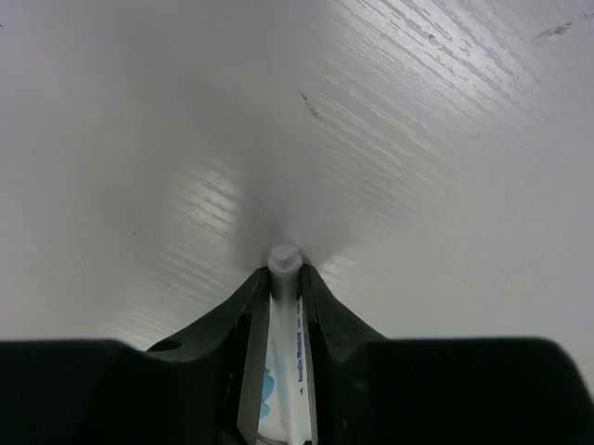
Estimate the distance from the camera to the spot at pixel <300, 293>. Say it as you would aloud.
fifteen centimetres

Tell me the distance between the camera and the spot at pixel <369, 161>. Say it as you would aloud.
thirteen centimetres

Is the camera more than 11 centimetres away from the spot at pixel <346, 226>? Answer yes or no.
yes

Is the distance from the camera to the spot at pixel <413, 239> greater than the distance to the spot at pixel <444, 13>? Answer yes or no.
yes

Which one is closer to the lens, the spot at pixel <406, 96> or the spot at pixel <195, 235>, in this image?
the spot at pixel <406, 96>

